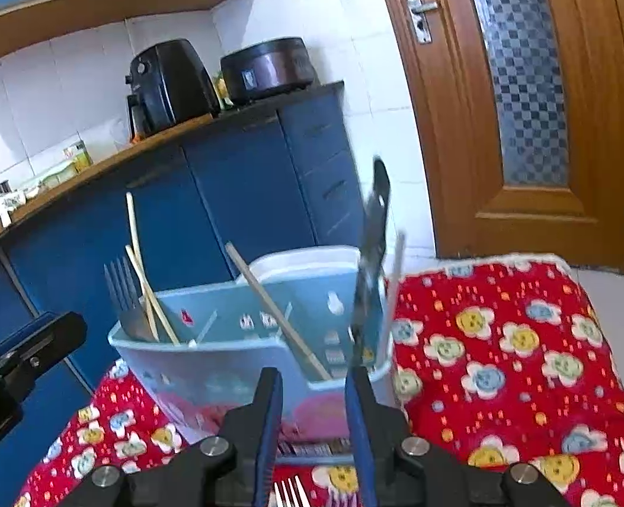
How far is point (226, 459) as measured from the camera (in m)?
0.069

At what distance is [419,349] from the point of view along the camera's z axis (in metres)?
0.330

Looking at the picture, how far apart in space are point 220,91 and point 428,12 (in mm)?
822

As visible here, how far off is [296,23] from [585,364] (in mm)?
1475

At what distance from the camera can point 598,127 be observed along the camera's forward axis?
87.7 centimetres

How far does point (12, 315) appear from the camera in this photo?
0.479 m

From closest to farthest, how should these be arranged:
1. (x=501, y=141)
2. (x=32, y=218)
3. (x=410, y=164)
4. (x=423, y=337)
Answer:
(x=423, y=337) < (x=32, y=218) < (x=501, y=141) < (x=410, y=164)

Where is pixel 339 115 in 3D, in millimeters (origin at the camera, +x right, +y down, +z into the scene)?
(106, -541, 1352)

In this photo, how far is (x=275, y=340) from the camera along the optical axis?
18.1 cm

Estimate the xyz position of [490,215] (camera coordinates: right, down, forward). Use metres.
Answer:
(0.672, -0.155, 1.251)

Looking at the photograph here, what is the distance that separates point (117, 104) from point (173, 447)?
3.985 ft

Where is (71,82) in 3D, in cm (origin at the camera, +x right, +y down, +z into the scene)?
(-80.1, -59.8, 92.9)

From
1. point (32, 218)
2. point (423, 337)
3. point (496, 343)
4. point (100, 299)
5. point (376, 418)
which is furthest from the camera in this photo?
point (100, 299)

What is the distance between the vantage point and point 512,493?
56mm

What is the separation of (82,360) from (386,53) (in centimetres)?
131.6

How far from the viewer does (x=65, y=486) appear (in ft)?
0.818

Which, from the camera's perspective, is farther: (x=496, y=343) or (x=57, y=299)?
(x=57, y=299)

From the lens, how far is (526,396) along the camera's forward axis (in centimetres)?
24.0

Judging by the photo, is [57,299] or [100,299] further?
[100,299]

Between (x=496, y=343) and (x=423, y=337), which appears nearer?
(x=496, y=343)

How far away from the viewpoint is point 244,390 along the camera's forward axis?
7.95 inches

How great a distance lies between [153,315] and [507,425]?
0.950ft

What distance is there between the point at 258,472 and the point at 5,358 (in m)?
0.129
